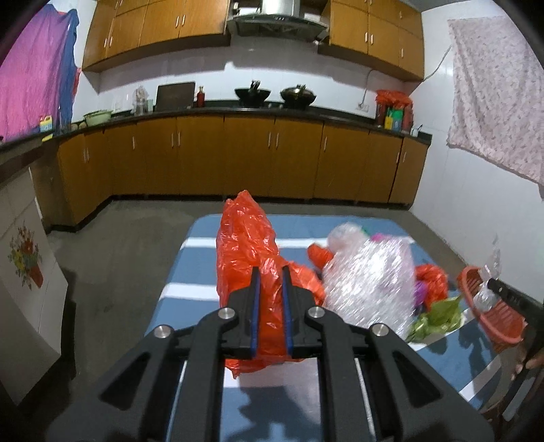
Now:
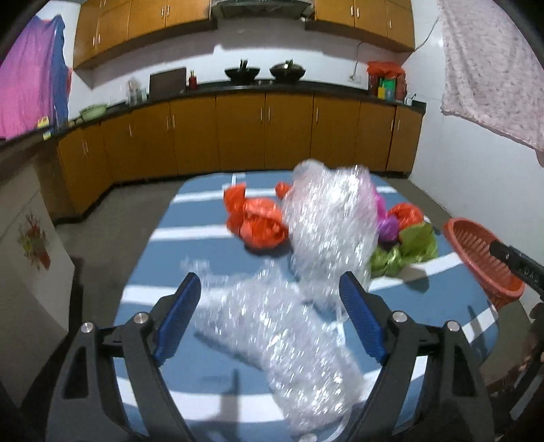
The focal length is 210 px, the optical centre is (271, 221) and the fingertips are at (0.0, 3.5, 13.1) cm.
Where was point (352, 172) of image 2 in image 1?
[394, 246]
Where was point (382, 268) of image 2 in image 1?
[411, 335]
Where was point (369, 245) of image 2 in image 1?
[408, 322]
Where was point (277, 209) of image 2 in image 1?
[317, 282]
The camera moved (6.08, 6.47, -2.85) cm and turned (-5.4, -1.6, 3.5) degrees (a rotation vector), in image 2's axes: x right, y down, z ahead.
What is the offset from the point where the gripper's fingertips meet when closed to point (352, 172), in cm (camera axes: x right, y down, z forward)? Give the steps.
Same point in image 1: (394, 246)
Lens distortion: too large to triangulate
Depth by eye ≈ 26.5 cm
Right of the camera ≈ 11.1 cm
Down from the camera ≈ -6.6 cm
From the fingertips = (right, down, depth) - fingertips = (11.1, -6.6, 26.5) - (0.0, 3.5, 13.1) = (11.1, -10.1, 13.4) cm
Between the fingers? no
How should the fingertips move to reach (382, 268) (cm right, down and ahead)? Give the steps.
Same point in image 1: (411, 335)
Lens distortion: too large to triangulate
Depth by eye ≈ 24.8 cm
Right of the camera ≈ 15.0 cm
Down from the camera ≈ 6.3 cm
From the fingertips = (right, down, depth) - fingertips = (15.0, 6.3, 24.8) - (0.0, 3.5, 13.1) = (15.0, 2.8, 11.7) cm
Between the fingers? no
